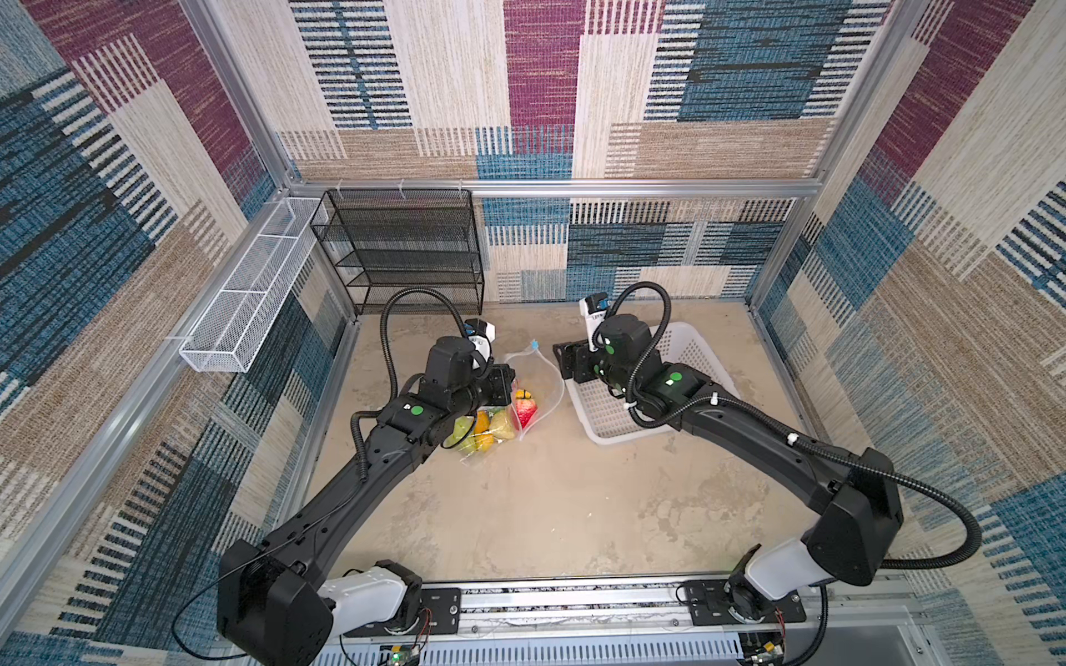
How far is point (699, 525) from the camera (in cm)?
84.3
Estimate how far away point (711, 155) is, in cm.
92.9
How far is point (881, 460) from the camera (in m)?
0.446
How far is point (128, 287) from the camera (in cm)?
58.7
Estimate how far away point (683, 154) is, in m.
0.924
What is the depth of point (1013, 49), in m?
0.574
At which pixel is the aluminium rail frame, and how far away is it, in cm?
(871, 618), 73.9 cm
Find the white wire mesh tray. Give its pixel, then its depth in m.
(230, 335), 0.718 m
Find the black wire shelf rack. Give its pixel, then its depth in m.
(372, 239), 1.084 m
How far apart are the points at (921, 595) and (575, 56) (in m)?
1.153
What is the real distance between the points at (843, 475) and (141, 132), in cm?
100.7
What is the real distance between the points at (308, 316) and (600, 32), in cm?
88.7
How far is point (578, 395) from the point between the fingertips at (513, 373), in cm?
19.9
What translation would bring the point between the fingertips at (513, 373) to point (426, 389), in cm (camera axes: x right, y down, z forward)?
-11.0, 1.0, -19.9
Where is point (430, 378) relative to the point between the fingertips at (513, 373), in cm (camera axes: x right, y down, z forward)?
-10.3, -0.6, -20.4
